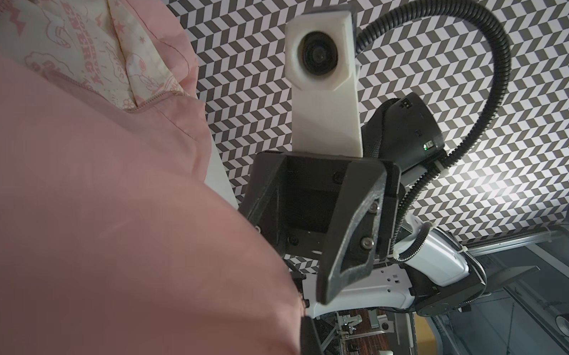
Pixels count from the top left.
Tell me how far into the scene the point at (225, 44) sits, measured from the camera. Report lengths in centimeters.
The point at (225, 44) sits about 56.2 cm away.
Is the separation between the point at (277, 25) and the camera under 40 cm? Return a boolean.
False
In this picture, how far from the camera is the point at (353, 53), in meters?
I'd say 0.135 m.
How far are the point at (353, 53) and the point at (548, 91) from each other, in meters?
Around 0.704 m, point to point.
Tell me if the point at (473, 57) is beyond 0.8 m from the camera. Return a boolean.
False
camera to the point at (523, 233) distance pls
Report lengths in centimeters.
The point at (523, 233) sits about 66.4 cm away.
